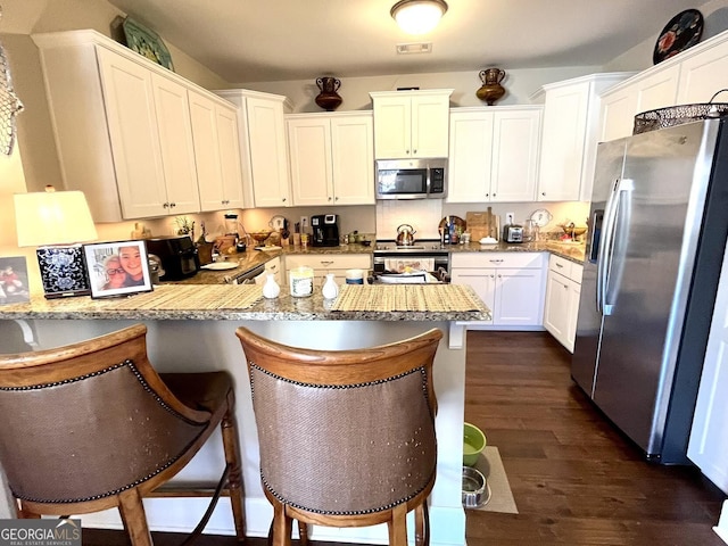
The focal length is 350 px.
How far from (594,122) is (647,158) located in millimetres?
1702

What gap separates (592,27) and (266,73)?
2956 millimetres

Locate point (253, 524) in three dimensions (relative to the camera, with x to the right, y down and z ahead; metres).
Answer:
(-0.48, 1.10, 1.54)

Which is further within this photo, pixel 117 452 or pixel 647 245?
pixel 647 245

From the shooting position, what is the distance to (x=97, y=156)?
6.21 feet

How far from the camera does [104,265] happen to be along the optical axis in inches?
50.2

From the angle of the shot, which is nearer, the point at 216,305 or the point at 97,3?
the point at 216,305

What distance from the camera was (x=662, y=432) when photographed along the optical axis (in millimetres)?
1853

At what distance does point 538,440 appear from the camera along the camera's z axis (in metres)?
2.10

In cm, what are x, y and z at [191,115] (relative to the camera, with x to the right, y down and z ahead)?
(-129, -118, 265)

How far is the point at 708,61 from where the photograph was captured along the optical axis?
2100 mm

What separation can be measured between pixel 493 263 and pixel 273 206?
7.75 ft

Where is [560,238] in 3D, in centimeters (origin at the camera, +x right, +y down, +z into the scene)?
(220, -39, 396)

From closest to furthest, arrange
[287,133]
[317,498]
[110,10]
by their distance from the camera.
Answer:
1. [317,498]
2. [110,10]
3. [287,133]

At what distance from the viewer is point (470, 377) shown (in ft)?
9.34

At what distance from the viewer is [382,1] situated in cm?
230

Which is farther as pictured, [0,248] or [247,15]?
[247,15]

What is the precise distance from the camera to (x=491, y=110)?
3643mm

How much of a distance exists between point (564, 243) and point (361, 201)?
2201mm

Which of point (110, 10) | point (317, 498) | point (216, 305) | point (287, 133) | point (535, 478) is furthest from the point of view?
point (287, 133)

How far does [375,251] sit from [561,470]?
94.4 inches

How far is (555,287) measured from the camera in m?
3.37

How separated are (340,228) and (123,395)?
350cm
